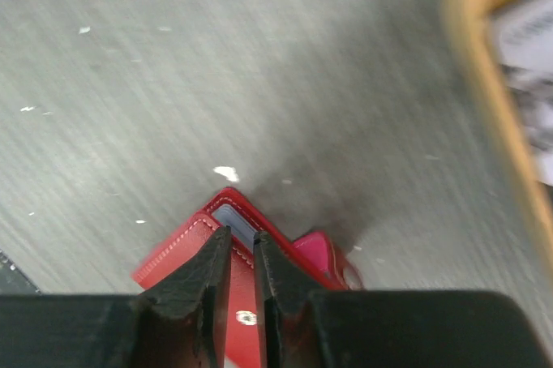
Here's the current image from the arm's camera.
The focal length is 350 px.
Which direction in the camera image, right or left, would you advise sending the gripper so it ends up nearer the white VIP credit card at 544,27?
right
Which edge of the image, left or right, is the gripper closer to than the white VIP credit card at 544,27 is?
left
